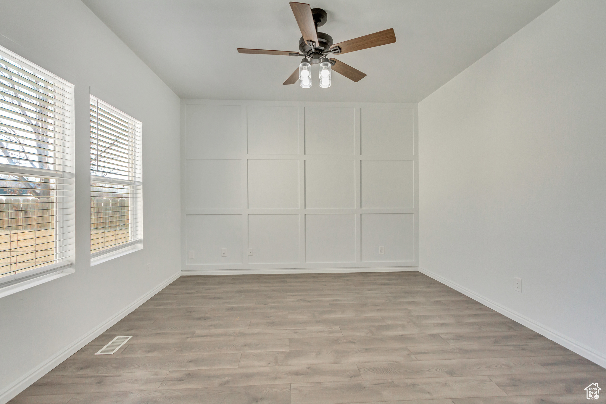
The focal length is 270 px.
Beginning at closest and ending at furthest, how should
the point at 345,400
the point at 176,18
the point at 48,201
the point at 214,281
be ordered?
the point at 345,400
the point at 48,201
the point at 176,18
the point at 214,281

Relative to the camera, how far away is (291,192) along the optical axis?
401 cm

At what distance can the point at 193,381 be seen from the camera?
1600 mm

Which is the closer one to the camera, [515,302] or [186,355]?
[186,355]

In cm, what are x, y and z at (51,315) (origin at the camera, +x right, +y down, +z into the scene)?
(-159, 72, 171)

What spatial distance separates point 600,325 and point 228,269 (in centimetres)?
372

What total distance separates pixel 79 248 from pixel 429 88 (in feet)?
13.4

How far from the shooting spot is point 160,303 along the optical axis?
2.82 metres

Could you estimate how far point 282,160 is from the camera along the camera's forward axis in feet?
13.1

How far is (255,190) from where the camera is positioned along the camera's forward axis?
3973mm

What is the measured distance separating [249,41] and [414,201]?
3.11 m

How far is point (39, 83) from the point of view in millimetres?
1674

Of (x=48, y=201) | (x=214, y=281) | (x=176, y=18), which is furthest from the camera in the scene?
(x=214, y=281)

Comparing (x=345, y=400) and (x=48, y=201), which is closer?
(x=345, y=400)

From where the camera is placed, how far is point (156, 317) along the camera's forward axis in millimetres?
2479

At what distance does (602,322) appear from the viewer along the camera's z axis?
1.75m

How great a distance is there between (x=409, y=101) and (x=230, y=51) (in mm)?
2709

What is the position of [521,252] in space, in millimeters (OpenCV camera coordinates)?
(1889, 433, 2342)

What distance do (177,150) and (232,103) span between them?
1.02 metres

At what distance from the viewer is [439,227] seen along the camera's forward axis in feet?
11.8

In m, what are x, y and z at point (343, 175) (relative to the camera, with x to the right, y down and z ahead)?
(0.61, -0.40, 4.06)

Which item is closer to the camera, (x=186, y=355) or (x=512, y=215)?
(x=186, y=355)

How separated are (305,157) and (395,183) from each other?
143 cm
